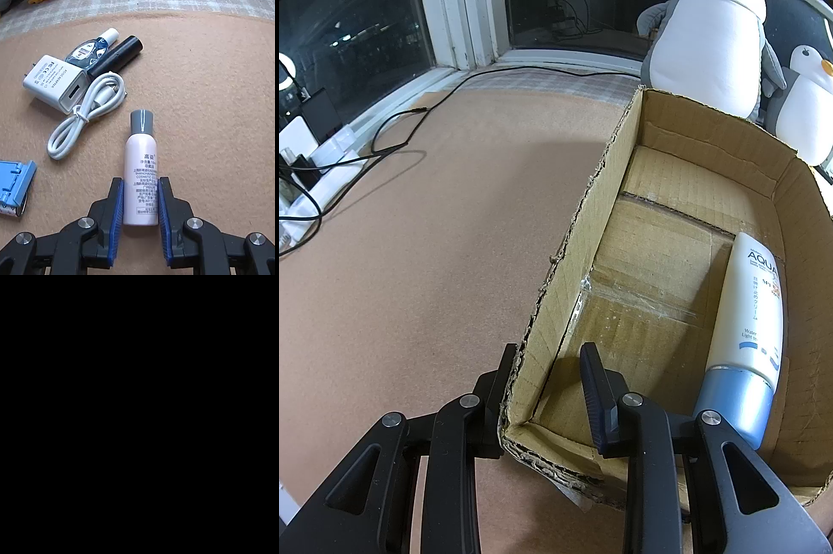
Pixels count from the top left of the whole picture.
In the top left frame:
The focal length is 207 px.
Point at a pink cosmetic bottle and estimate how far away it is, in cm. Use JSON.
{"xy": [141, 175], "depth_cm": 10.9}
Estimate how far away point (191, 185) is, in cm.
12.6
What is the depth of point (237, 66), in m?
0.159
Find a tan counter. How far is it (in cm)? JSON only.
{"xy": [255, 99], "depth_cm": 14.5}
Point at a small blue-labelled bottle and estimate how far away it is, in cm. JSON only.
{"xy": [92, 49], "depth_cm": 16.0}
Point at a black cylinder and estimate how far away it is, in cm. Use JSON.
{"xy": [115, 57], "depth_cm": 15.8}
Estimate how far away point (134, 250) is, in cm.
11.3
